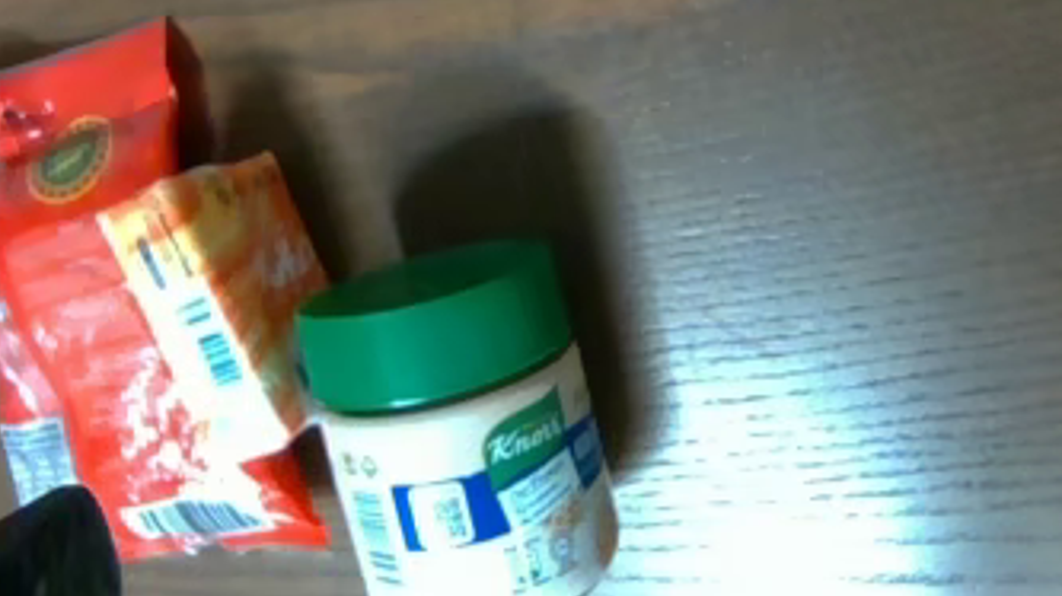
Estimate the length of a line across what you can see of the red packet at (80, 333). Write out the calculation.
Real size ≈ 15.0 cm
Endpoints: (0, 75), (149, 553)
Size in the image = √((149 − 0)² + (553 − 75)²) = 501 px
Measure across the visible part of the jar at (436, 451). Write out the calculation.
Real size ≈ 6.1 cm
Endpoints: (335, 479), (587, 410)
Size in the image = √((587 − 335)² + (479 − 410)²) = 261 px
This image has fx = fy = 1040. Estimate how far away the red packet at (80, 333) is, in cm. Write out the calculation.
Depth = focal length × real size / size in the image = 1040 × 15.0 / 501 = 31.1 cm
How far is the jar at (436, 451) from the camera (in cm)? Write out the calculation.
Depth = focal length × real size / size in the image = 1040 × 6.1 / 261 = 24.3 cm
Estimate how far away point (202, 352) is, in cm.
26.4
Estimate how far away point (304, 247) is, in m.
0.293
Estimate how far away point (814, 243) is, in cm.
26.4
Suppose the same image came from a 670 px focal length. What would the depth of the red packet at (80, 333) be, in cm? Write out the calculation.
Depth = focal length × real size / size in the image = 670 × 15.0 / 501 = 20.1 cm
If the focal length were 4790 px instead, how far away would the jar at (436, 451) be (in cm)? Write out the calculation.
Depth = focal length × real size / size in the image = 4790 × 6.1 / 261 = 112.0 cm
